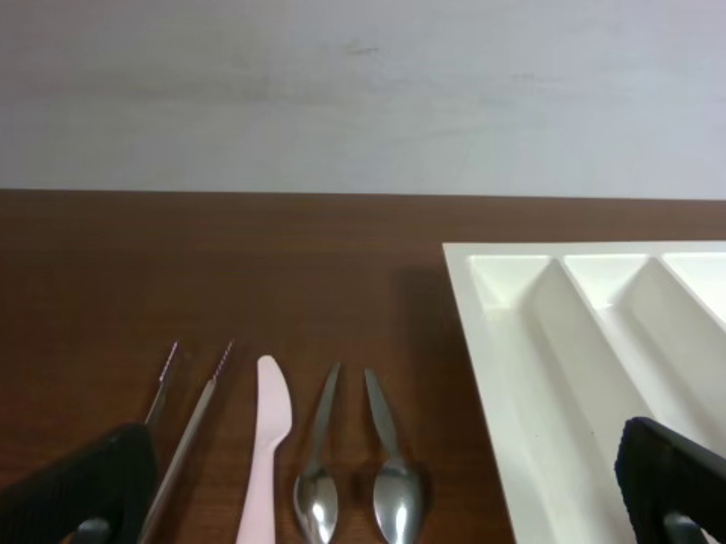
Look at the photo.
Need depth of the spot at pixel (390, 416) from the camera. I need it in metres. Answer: 0.319 m
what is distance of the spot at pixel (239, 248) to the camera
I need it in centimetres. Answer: 51.2 cm
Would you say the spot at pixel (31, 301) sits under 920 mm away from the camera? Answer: yes
